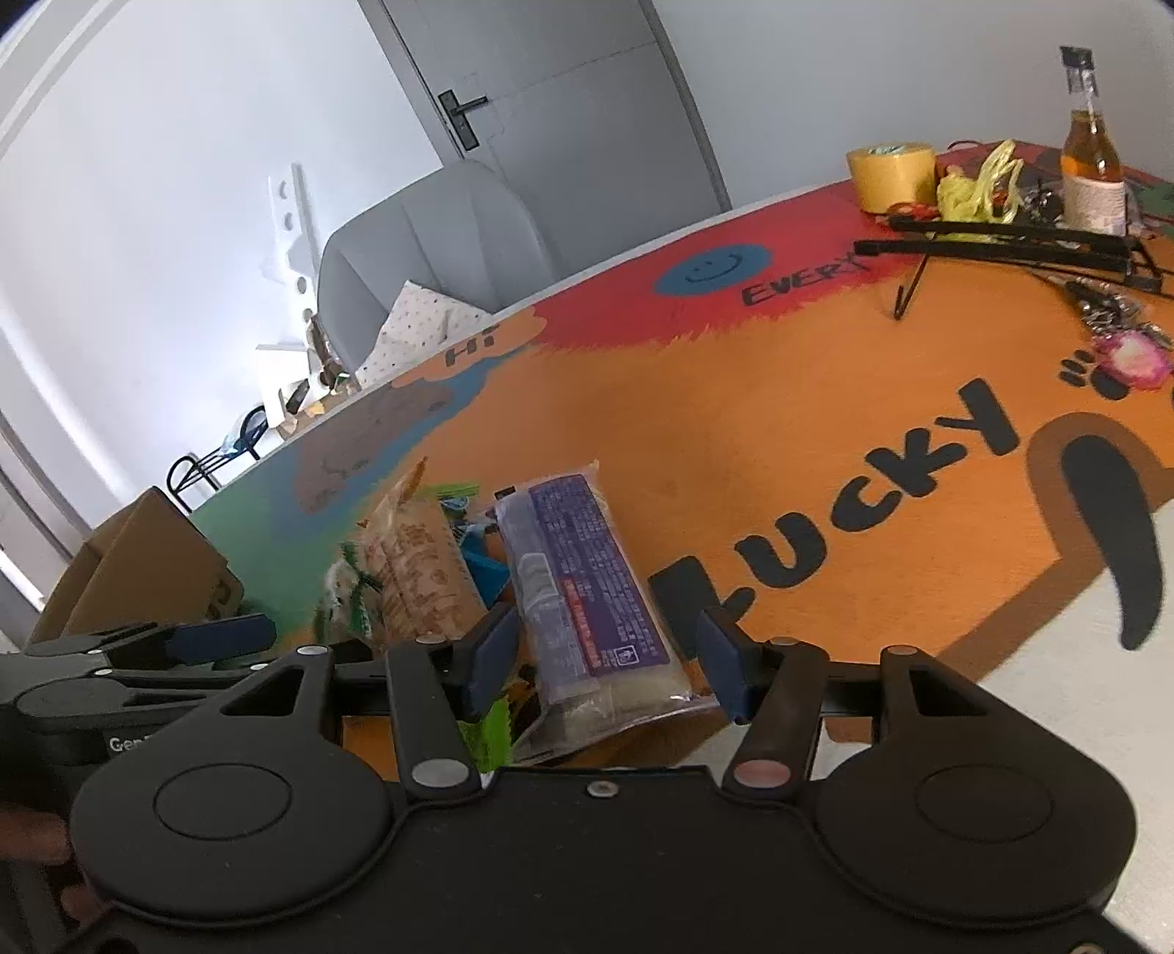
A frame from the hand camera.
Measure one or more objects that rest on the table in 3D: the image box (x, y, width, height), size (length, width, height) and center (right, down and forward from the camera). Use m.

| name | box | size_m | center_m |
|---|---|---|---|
| purple snack package | [495, 466, 219, 298] | [0.114, 0.054, 0.032] | [-0.004, 0.043, 0.189] |

